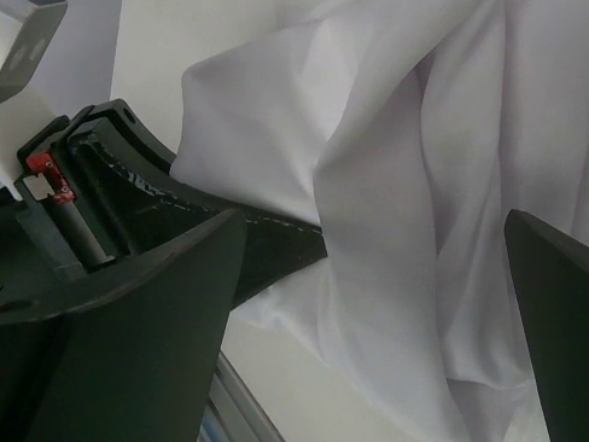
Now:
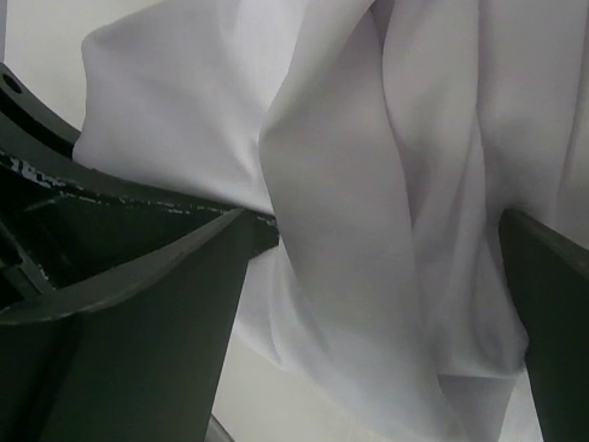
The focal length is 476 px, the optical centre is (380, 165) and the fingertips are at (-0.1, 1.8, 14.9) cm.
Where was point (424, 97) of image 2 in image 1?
[453, 144]
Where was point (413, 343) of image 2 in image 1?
[428, 349]
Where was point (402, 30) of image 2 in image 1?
[438, 87]
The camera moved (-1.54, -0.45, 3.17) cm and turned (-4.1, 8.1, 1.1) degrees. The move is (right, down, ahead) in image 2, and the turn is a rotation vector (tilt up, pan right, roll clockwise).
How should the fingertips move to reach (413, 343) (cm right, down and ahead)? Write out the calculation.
Same point in image 1: (428, 349)
Lens distortion: small
Corrected for the turn = (428, 349) rotated by (4.1, -8.1, -1.1) degrees = (363, 310)
Parallax in x = 363 - 413 = -50 px
Pixels from centre = 363 - 380 = -17 px
Depth = (focal length × move right - pixels from centre × move ahead) / parallax = (476 × (-1.54) - (-17) × 3.17) / (-50) = (-733.04 - (-53.89)) / (-50) = -679.15 / (-50) = 13.6 cm
Right of the camera = (x - centre x) × depth / focal length = (413 - 380) × 13.6 / 476 = 0.9 cm
Down from the camera = (y - centre y) × depth / focal length = (343 - 165) × 13.6 / 476 = 5.1 cm
Offset = (right, down, depth) - fingertips = (0.9, 5.1, 13.6) - (-0.1, 1.8, 14.9) = (1.0, 3.3, -1.3) cm
Between the fingers? maybe
